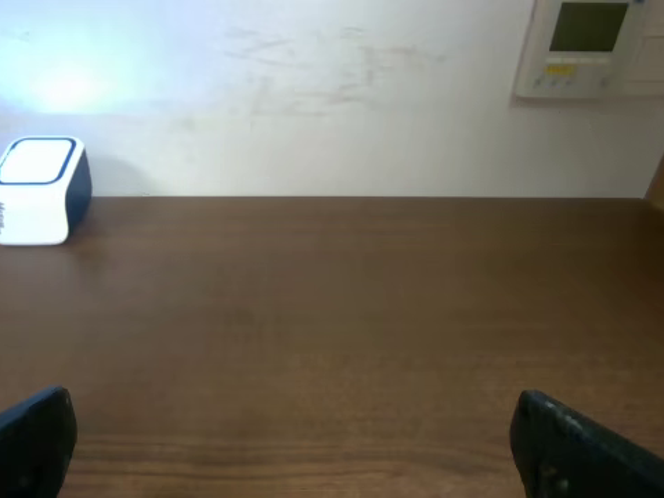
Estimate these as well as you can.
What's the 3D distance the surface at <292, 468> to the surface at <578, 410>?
20.9cm.
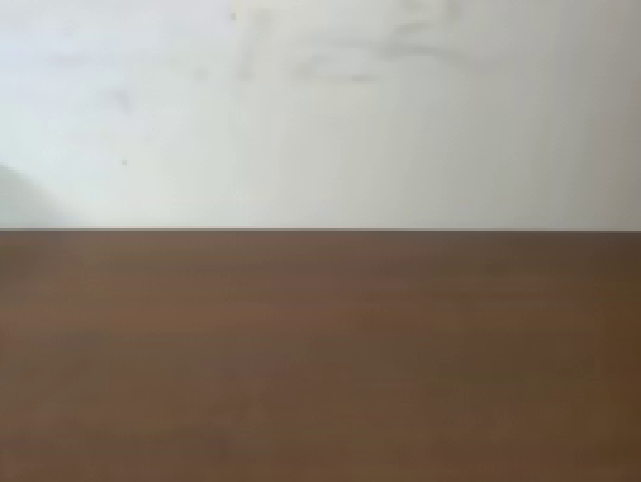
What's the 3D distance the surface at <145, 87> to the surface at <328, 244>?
17.5cm.
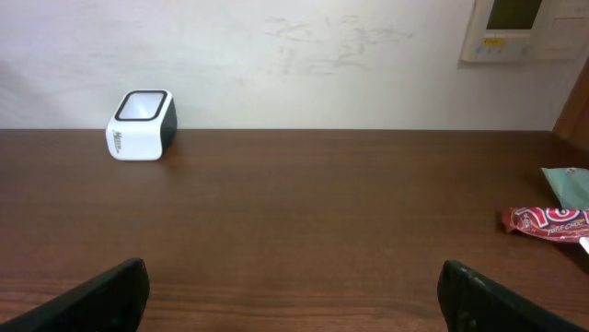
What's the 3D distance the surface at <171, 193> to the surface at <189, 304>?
19.4cm.
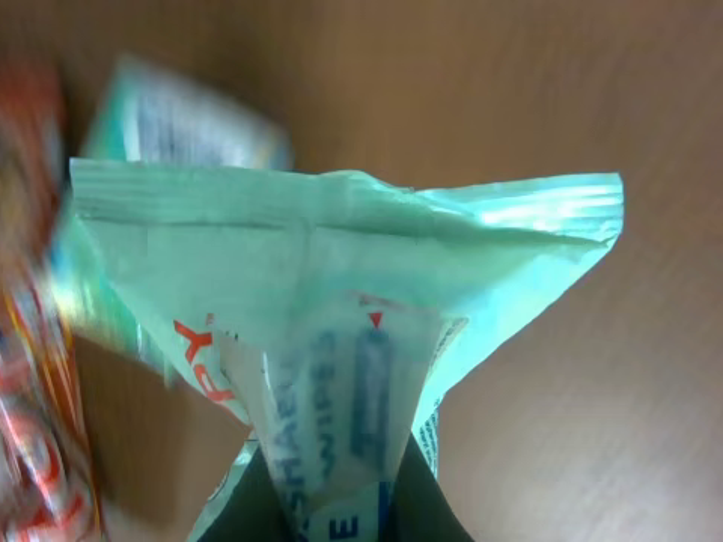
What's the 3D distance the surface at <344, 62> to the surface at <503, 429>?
13.9cm.
